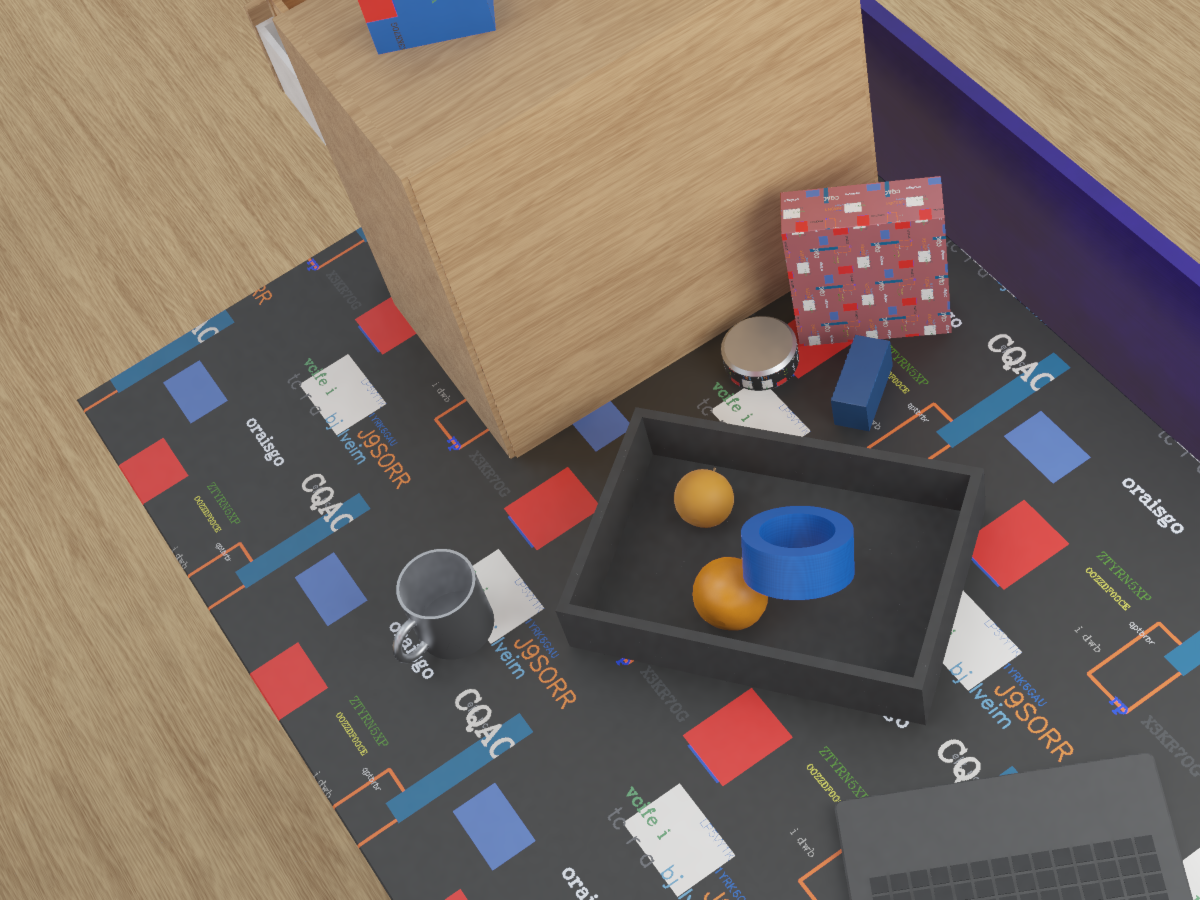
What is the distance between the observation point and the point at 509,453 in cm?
220.2

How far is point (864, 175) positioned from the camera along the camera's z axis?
7.220ft

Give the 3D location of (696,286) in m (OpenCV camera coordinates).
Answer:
(0.107, -0.181, 2.174)

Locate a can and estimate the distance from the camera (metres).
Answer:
(760, 353), 2.185 metres

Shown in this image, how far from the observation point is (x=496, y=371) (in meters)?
2.088

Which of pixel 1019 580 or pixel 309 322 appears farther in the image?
pixel 309 322

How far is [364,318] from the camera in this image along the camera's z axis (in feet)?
7.774

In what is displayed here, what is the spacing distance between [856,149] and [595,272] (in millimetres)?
335

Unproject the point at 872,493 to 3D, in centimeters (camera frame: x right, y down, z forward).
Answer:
(29.0, 4.6, 208.9)

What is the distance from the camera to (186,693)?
9.317 ft

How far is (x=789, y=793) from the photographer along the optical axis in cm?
191.8

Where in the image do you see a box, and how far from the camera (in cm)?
[867, 260], 209.7 cm

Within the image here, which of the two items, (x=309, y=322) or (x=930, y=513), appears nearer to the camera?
(x=930, y=513)

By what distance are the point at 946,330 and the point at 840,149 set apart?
0.774 ft

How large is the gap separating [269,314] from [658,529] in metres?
0.603

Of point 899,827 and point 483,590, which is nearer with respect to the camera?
point 899,827

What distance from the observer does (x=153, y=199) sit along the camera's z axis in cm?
343.2

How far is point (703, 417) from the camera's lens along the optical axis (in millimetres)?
2193

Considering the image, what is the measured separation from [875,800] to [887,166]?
0.934 m
